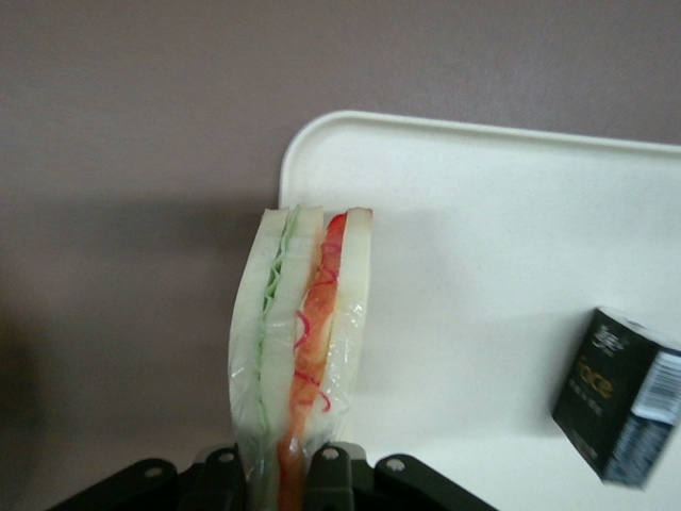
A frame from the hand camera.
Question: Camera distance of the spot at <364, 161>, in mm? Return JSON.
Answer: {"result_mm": 224}

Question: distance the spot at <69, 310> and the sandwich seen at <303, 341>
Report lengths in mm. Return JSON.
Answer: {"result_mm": 191}

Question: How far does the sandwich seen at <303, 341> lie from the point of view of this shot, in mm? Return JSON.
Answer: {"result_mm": 129}

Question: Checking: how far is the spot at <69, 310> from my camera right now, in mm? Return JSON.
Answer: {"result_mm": 246}

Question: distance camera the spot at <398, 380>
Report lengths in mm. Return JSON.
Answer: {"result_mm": 249}

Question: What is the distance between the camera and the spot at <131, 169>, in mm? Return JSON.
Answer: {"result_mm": 229}

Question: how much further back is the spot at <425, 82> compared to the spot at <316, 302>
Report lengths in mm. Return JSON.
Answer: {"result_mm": 80}

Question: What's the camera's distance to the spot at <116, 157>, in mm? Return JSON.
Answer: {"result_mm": 228}

